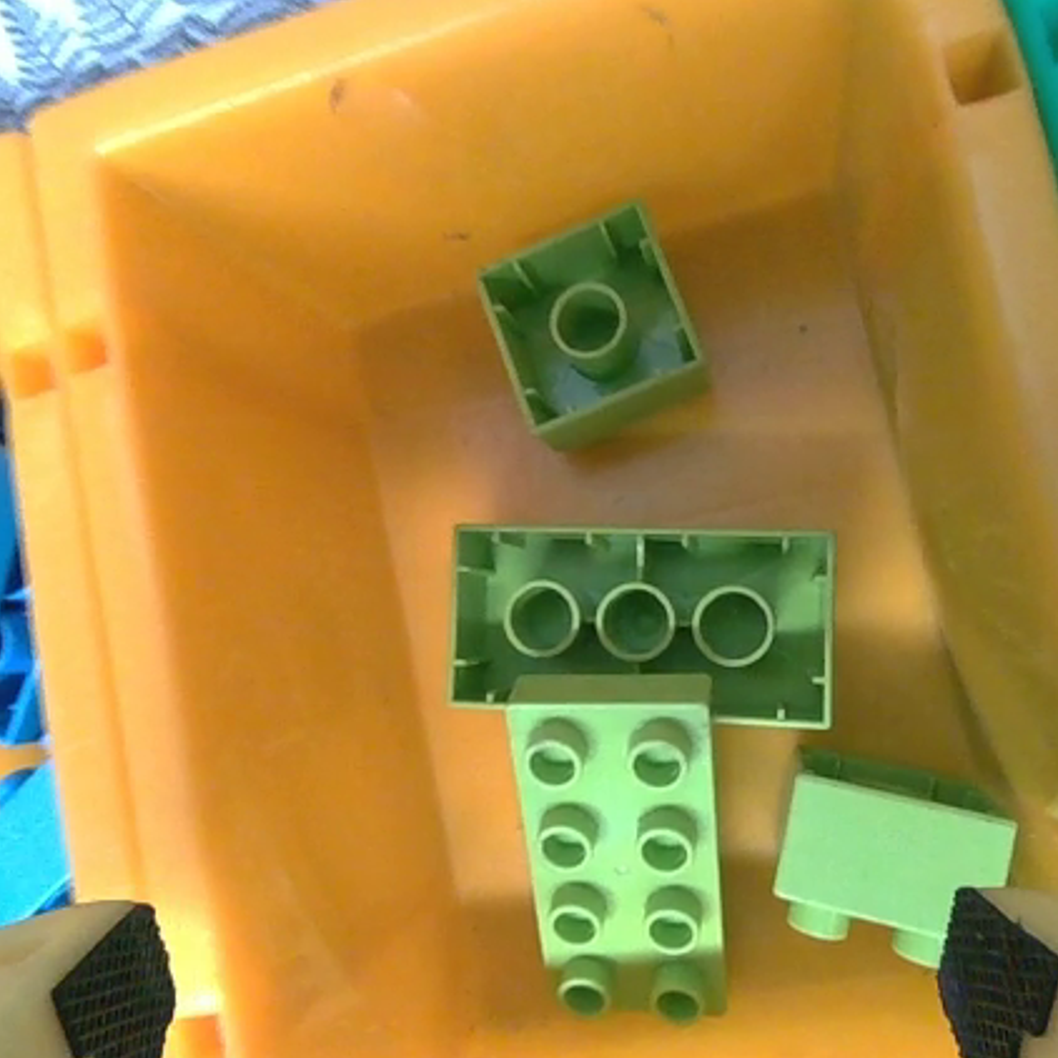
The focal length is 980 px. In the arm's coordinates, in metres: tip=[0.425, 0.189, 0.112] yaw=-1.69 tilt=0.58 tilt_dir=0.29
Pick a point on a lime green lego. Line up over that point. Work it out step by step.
Lime green lego: pixel (612, 750)
Going straight down, the gripper lands at: (649, 833)
Gap right in the image ≈ -0.006 m
Gap up in the image ≈ 0.012 m
Image right, in the arm's axes = (cos(yaw), sin(yaw)) = (cos(-1.69), sin(-1.69)) = (-0.119, -0.993)
Image up, in the arm's axes = (-sin(yaw), cos(yaw)) = (0.993, -0.119)
Move = gap right * image right + gap up * image up = -0.006 * (-0.119, -0.993) + 0.012 * (0.993, -0.119) = (0.013, 0.005) m
New position = tip + move = (0.425, 0.189) + (0.013, 0.005) = (0.438, 0.194) m
Length of the move = sqrt(0.013^2 + 0.005^2) = 0.014 m
Lined up to begin with (within 0.02 m)? 0.014 < 0.02, so yes
